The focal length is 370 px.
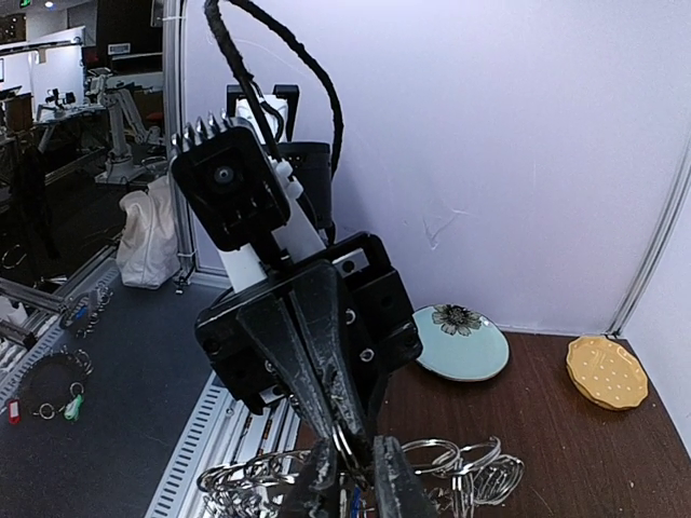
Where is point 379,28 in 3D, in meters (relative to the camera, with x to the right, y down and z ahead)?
(0.048, -0.368, 0.514)

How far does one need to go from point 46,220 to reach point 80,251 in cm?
33.4

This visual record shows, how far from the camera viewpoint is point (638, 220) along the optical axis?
1.989 ft

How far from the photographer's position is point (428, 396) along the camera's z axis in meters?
0.539

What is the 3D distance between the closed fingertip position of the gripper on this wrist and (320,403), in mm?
20

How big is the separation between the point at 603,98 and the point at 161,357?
0.895 meters

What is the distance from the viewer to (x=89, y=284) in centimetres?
67.0

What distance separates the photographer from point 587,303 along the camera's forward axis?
71.5 cm

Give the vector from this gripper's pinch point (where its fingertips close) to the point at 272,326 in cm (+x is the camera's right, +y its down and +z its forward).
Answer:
(-3.1, -2.8, 4.4)

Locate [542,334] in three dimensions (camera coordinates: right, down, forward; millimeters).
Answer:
(401, 163, 682)

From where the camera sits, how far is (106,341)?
545 millimetres

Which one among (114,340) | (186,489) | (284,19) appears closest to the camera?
(186,489)

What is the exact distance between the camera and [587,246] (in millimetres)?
651

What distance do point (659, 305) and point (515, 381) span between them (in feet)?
1.298

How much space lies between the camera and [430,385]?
1.831ft

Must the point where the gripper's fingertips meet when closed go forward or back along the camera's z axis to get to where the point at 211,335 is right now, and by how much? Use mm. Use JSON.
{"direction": "forward", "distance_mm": 64}

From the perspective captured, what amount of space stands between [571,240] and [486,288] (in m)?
0.207

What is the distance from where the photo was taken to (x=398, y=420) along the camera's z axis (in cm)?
49.8

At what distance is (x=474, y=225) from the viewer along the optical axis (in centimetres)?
66.2

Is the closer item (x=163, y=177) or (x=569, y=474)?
(x=569, y=474)

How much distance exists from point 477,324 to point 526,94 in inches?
17.11

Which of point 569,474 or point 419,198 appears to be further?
point 419,198

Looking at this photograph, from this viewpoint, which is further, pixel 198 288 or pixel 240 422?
pixel 198 288

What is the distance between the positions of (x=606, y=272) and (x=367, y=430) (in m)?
0.797

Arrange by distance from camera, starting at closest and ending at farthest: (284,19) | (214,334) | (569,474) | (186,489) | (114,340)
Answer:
(214,334) → (186,489) → (569,474) → (284,19) → (114,340)

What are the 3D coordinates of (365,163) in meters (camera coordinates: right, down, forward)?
(0.027, -0.163, 0.633)

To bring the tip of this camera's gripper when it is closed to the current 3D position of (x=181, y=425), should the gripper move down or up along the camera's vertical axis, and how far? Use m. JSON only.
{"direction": "down", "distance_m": 0.185}
